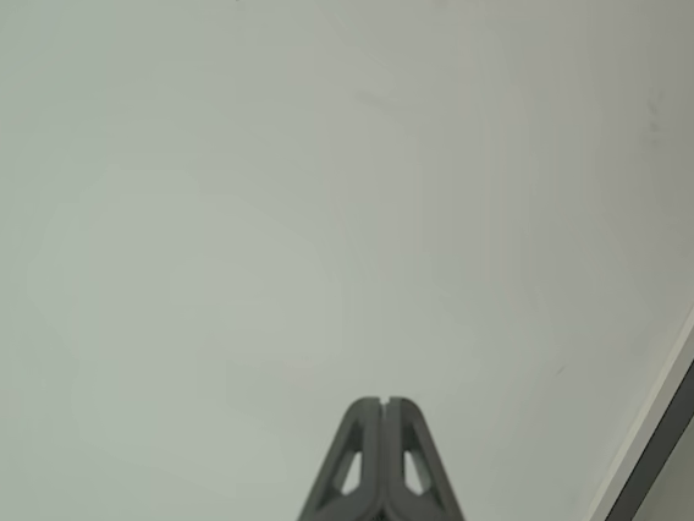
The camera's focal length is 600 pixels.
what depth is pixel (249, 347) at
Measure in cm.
68.0
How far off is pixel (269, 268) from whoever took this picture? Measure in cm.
65.0
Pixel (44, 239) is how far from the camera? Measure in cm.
64.6
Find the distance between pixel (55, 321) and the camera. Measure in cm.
67.7
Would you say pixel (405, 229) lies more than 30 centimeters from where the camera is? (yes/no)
yes
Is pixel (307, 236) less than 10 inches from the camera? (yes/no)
no
